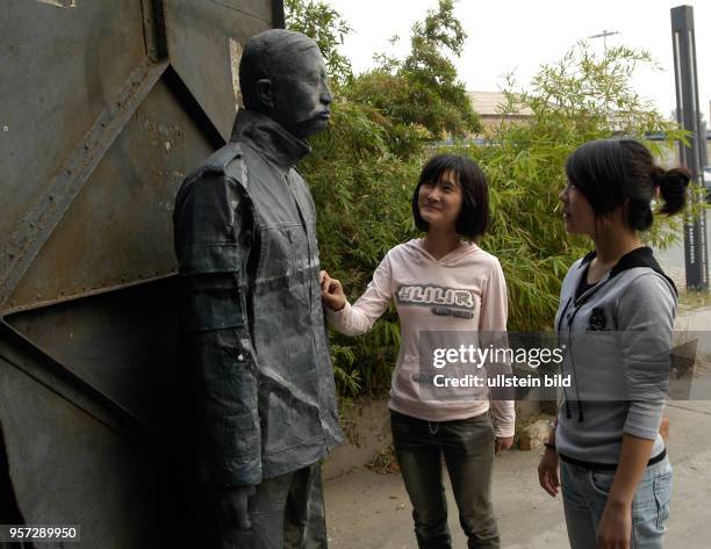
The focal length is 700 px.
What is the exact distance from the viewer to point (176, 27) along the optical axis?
2334 millimetres

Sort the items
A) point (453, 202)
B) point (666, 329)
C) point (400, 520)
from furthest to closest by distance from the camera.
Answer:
point (400, 520) → point (453, 202) → point (666, 329)

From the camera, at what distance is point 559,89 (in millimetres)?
5016

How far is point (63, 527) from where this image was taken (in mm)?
1856

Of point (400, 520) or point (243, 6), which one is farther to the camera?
point (400, 520)

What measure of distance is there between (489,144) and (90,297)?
3.68 m

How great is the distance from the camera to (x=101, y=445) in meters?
2.01

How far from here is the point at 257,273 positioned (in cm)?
185

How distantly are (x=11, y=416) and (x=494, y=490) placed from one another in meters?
2.90

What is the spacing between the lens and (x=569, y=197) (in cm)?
190

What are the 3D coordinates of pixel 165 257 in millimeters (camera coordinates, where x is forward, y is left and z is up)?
(2258, 609, 56)

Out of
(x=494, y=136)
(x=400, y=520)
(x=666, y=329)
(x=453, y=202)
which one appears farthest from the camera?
(x=494, y=136)

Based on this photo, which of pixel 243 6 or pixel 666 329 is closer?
pixel 666 329

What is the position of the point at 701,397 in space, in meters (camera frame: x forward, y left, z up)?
(5.48, -2.69, -0.96)

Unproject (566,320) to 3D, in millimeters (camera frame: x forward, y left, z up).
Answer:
(1939, -581, -128)

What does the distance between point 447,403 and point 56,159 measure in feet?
4.70

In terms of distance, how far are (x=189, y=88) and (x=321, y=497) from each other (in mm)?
1425

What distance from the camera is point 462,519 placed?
2.47 metres

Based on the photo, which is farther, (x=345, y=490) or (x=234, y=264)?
(x=345, y=490)

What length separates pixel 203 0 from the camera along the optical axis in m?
2.51

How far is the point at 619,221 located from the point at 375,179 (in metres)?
2.46

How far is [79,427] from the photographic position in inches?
76.4

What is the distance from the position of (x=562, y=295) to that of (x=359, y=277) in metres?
2.11
